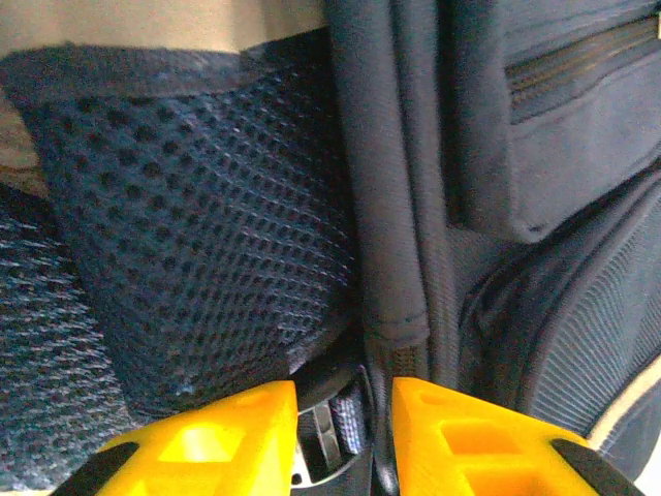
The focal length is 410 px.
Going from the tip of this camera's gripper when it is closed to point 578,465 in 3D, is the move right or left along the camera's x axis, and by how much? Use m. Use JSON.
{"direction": "right", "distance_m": 0.033}

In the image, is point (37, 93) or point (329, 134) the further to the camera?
point (329, 134)

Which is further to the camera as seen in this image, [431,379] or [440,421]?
[431,379]

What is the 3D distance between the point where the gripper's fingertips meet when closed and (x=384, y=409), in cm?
1.6

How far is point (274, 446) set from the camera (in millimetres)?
69

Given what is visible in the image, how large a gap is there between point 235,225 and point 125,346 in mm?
30

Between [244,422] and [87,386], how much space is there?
3.5cm

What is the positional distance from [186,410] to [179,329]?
0.055 feet

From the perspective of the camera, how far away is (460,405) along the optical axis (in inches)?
2.93

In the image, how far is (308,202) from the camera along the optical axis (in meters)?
0.083

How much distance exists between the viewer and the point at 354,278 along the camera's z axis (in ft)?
0.318

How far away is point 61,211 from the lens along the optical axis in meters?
0.064

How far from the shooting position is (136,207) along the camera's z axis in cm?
6.2

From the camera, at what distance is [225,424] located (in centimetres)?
7.1

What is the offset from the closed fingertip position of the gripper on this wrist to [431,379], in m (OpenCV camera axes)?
(0.023, -0.003, 0.003)

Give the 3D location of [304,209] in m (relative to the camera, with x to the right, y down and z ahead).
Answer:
(-0.005, -0.008, 0.082)

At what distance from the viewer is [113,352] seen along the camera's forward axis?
76mm

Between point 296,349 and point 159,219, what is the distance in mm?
43

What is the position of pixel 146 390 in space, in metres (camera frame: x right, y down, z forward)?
(-0.034, 0.027, 0.075)

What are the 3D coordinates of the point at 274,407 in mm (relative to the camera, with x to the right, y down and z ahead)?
(-10, 30, 76)

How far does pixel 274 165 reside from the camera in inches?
3.00

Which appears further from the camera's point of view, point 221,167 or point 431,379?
point 431,379

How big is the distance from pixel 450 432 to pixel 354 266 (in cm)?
4.1
